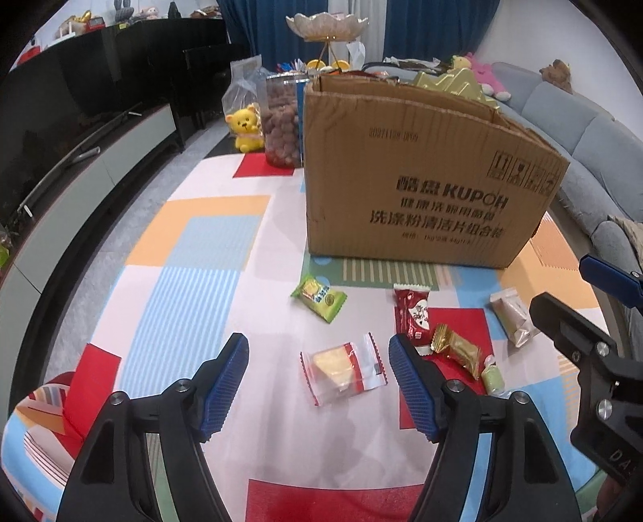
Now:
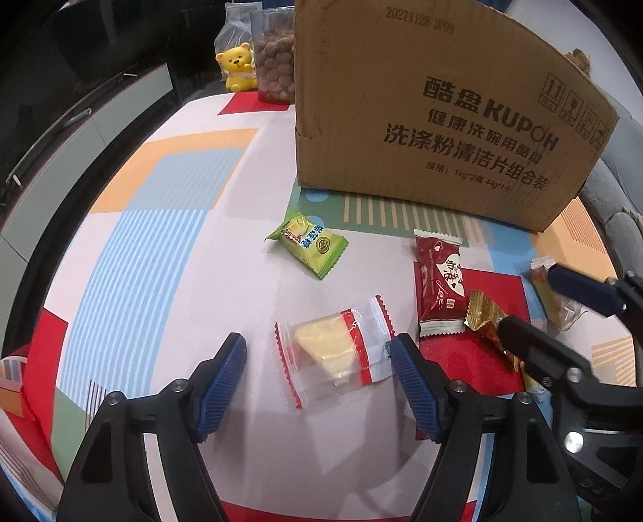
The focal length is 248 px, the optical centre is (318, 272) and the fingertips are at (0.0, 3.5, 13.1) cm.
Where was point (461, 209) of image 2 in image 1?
[434, 261]
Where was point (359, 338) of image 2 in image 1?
[355, 361]
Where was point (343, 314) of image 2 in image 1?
[345, 345]
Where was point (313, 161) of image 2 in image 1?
[319, 237]
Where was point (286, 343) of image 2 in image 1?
[307, 365]
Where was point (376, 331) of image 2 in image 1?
[367, 356]
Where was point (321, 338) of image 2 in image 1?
[330, 361]
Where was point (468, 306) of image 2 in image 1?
[433, 336]
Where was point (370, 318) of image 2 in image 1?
[363, 348]
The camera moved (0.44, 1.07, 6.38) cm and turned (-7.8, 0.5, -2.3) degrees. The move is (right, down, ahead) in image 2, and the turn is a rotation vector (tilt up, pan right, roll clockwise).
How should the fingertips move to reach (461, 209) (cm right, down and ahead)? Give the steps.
Match in image 1: (434, 261)
Lens distortion: too large to triangulate
Depth by eye ~ 16.2 cm
Right of the camera ~ 11.0 cm
Down from the camera ~ -4.9 cm
From the fingertips = (right, down, depth) - fingertips = (11.0, -4.9, 16.2) - (0.0, 3.5, 13.1) = (11.0, -8.4, 3.1) cm
Between the fingers? no
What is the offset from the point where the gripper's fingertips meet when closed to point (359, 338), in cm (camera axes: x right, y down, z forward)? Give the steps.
Match in image 1: (355, 361)
Lens distortion: too large to triangulate
Depth by eye ~ 11.1 cm
Right of the camera = (x - centre x) * depth / focal length = (359 - 318) * 11.1 / 248 = 1.8 cm
Down from the camera = (y - centre y) * depth / focal length = (338 - 272) * 11.1 / 248 = 3.0 cm
From the fingertips = (right, down, depth) - fingertips = (1.8, 3.0, 11.1) - (0.0, 3.5, 13.1) = (1.8, -0.5, -2.0) cm
Between the fingers? yes
